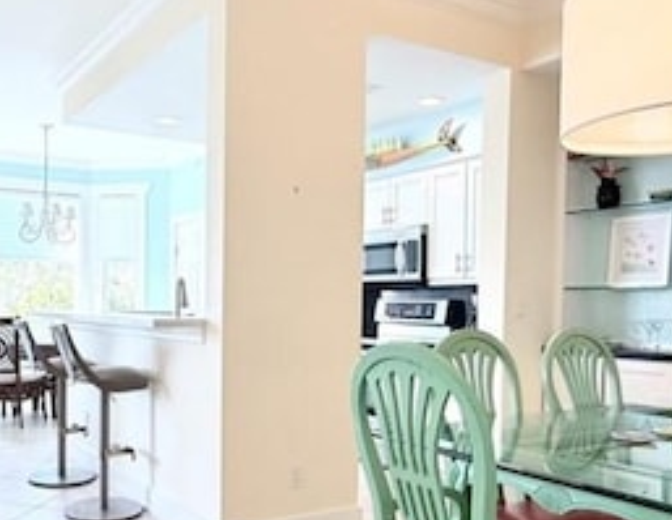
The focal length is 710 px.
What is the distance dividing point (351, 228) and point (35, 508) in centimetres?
221

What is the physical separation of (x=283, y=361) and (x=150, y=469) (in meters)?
1.06

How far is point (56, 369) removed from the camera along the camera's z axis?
12.7 feet

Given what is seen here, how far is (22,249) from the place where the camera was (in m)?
7.77

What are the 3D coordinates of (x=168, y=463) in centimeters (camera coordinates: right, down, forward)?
(-86, 104, 342)

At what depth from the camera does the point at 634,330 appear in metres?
4.31

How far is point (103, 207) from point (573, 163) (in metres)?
5.71

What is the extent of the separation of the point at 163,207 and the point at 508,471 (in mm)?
7036

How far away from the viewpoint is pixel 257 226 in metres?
3.12

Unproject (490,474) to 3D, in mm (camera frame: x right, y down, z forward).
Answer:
(300, 442, 1459)

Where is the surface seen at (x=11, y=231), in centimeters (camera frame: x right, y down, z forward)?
(-371, -30, 771)

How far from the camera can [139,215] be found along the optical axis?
8340 mm

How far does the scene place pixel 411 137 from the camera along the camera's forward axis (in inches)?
229

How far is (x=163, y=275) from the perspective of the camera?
8333 millimetres

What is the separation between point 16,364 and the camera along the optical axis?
5656 millimetres

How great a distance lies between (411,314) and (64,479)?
9.18 ft

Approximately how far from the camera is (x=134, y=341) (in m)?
3.83

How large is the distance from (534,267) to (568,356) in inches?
49.2
